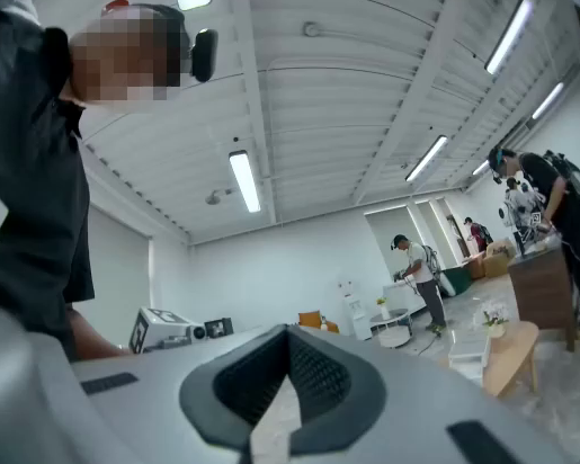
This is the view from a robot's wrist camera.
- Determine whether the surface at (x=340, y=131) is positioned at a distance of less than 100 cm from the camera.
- No.
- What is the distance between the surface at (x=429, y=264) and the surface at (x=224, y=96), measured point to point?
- Straight line: 3321 mm.
